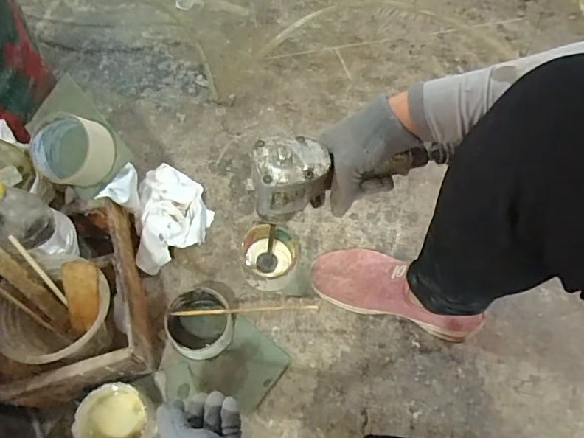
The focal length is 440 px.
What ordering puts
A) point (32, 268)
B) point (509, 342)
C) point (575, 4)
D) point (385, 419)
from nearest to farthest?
point (32, 268), point (385, 419), point (509, 342), point (575, 4)

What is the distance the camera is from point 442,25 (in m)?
0.93

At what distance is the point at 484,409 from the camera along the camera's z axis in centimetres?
57.0

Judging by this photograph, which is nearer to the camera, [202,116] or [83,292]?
[83,292]

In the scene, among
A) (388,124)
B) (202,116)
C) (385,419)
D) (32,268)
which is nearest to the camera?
(388,124)

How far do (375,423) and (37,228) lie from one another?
0.47 meters

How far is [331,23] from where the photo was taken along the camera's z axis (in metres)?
0.91

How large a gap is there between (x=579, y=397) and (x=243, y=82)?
729 millimetres

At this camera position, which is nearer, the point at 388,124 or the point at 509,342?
the point at 388,124

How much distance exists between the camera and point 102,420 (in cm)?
54.5

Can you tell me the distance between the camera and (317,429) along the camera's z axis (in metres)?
0.55

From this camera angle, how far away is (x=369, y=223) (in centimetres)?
69.4

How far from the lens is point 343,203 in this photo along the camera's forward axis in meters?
0.42

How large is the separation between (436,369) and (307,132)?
43.7 centimetres

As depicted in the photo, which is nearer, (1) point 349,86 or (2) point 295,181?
(2) point 295,181

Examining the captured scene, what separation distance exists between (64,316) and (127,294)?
7.7 centimetres

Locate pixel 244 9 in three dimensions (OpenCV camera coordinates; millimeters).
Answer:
(-100, -440, 924)

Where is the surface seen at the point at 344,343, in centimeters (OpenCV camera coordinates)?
(7.2, 17.2, 60.3)

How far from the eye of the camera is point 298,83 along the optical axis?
83.0 centimetres

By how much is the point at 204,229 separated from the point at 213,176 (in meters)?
0.11

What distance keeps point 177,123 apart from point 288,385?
479mm

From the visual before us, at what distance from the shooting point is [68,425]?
540 millimetres

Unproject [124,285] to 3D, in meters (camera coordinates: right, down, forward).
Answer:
(-0.196, 0.078, 0.512)
